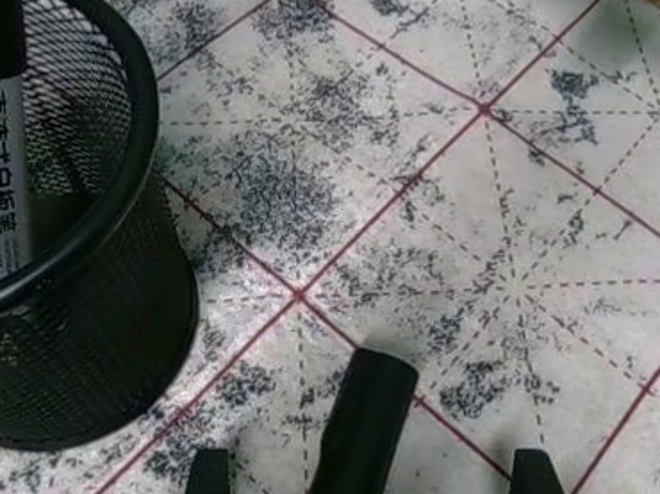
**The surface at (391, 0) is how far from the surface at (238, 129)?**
8.8 cm

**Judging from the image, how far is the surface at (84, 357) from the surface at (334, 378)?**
7.8 cm

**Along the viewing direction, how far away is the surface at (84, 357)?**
15.8 cm

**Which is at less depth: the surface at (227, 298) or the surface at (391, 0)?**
the surface at (227, 298)

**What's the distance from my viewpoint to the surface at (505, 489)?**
19.7 cm

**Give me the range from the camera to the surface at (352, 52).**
27.0 cm

